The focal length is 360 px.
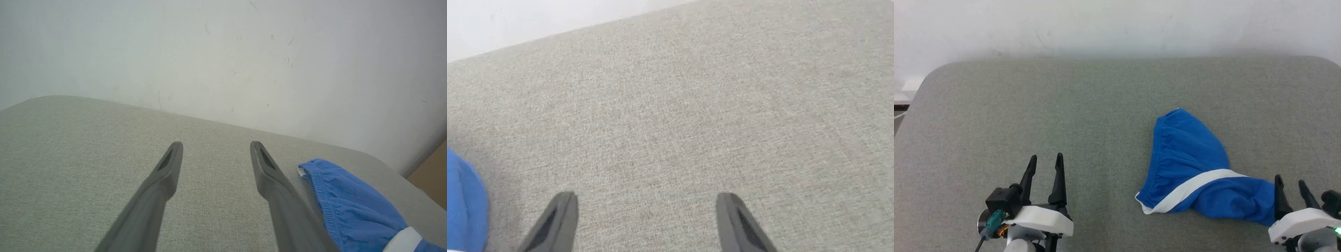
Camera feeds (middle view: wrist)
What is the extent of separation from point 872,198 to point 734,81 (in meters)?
0.127

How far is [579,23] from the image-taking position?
1.889 feet

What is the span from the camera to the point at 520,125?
262 millimetres

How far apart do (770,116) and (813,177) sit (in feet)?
0.179

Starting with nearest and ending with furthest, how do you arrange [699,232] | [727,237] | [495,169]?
[727,237] → [699,232] → [495,169]

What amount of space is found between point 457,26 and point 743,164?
1.693 feet

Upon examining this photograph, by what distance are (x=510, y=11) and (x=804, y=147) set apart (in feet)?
1.602

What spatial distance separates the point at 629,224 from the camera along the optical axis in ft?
0.611

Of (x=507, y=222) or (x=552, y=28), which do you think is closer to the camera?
(x=507, y=222)

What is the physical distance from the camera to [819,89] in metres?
0.259

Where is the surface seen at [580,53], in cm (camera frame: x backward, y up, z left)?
(-35.2, 6.9, 8.7)

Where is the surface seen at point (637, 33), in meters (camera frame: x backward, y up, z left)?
(-0.370, 0.091, 0.034)

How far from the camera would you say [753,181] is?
0.659 ft

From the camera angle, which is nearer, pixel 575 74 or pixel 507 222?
pixel 507 222

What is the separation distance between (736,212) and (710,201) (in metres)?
0.099

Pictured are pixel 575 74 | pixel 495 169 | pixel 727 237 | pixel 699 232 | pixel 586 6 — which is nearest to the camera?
pixel 727 237

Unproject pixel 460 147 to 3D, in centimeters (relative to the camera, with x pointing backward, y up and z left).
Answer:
(-25.2, -1.5, 15.1)

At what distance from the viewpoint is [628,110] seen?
0.260m

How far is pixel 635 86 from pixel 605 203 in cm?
11.3

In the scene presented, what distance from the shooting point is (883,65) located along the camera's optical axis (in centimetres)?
27.9

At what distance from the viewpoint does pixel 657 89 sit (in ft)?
0.911

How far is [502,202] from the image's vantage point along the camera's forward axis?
0.206 m
